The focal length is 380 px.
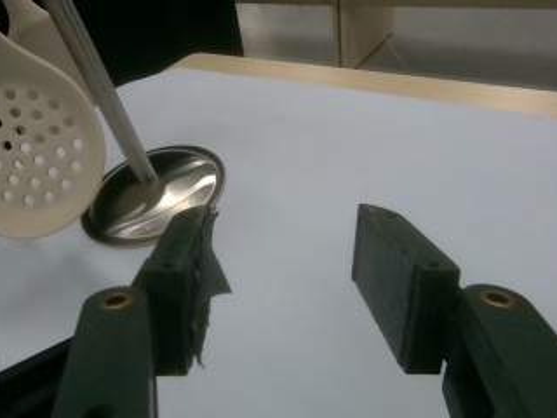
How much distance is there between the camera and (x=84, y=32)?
0.261 metres

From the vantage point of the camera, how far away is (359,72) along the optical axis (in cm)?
50.9

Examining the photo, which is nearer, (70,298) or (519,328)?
(519,328)

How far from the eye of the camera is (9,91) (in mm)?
202

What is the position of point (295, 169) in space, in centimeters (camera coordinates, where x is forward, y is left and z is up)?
(35.4, -1.5, 3.6)

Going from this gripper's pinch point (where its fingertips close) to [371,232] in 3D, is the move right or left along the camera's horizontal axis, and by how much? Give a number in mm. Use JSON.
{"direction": "right", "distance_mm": 22}

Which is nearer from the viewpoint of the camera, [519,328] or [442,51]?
[519,328]

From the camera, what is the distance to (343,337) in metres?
0.232

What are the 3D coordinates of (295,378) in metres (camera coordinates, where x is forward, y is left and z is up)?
(0.218, -0.009, -0.098)

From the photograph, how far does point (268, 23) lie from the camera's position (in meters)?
2.362

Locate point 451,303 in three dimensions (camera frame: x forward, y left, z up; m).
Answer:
(0.075, -0.033, -0.018)

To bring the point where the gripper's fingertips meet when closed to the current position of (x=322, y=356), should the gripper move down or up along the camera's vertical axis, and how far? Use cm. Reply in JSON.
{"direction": "down", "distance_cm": 7.8}

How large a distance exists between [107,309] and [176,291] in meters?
0.013

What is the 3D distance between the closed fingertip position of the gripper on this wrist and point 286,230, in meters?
0.189

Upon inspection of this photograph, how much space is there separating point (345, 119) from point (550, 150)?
0.176 meters

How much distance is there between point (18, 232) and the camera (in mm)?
207

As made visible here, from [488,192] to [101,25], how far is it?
1.056m

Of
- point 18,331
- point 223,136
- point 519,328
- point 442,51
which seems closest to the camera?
point 519,328

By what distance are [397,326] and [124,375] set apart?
5.5 cm

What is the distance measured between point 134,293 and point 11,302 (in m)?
0.295

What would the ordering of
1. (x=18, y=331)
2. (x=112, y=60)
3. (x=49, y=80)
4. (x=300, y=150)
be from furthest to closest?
(x=112, y=60) → (x=300, y=150) → (x=18, y=331) → (x=49, y=80)

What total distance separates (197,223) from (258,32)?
2.443m

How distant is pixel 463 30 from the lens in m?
1.911

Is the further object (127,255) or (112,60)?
(112,60)

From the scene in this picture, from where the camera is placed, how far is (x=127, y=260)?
0.303 metres

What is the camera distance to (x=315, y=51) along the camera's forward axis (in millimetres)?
1950

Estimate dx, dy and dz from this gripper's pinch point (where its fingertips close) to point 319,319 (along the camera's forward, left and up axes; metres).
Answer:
(0.130, -0.025, -0.062)
